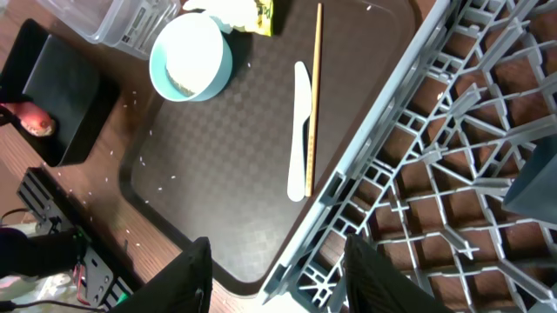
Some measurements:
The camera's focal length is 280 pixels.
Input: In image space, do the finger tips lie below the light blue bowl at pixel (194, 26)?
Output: yes
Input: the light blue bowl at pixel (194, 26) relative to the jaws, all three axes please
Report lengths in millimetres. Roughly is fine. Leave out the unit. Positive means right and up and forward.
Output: [-113, 72, 347]
